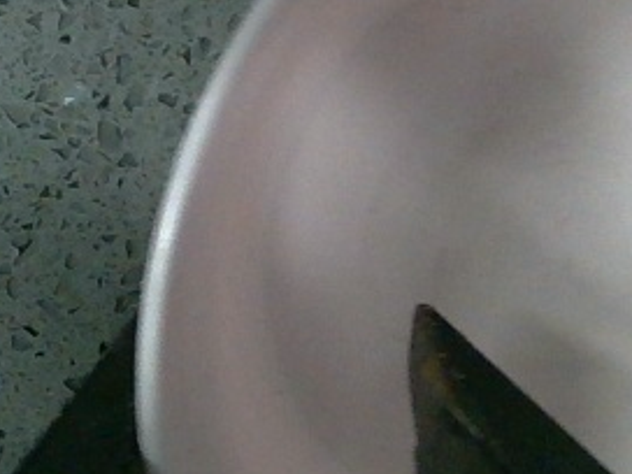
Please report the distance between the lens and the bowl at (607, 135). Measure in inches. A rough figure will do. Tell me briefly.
The z-distance from the camera to the bowl at (607, 135) is 5 in.
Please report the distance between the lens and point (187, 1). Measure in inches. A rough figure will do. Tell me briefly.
The z-distance from the camera to point (187, 1) is 5 in.
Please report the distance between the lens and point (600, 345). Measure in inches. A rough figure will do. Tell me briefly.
The z-distance from the camera to point (600, 345) is 5 in.
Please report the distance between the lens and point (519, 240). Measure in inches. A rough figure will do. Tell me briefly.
The z-distance from the camera to point (519, 240) is 5 in.
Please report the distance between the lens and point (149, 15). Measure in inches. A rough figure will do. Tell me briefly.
The z-distance from the camera to point (149, 15) is 5 in.
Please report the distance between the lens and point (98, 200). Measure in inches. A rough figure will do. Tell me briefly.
The z-distance from the camera to point (98, 200) is 5 in.
